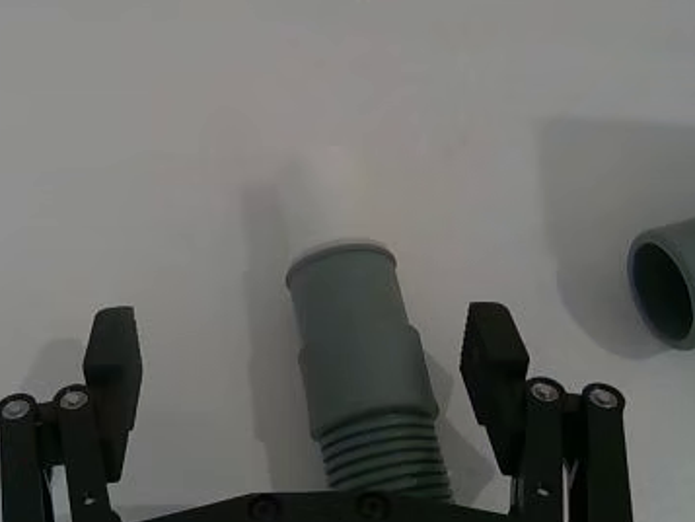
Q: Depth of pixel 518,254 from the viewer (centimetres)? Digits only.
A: 21.6
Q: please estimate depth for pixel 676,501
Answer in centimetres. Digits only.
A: 18.9
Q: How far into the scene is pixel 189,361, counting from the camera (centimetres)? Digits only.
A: 20.6
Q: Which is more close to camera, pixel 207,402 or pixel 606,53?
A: pixel 207,402
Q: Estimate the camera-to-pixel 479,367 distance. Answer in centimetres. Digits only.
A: 16.2
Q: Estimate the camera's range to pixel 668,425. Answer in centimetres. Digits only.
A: 19.8
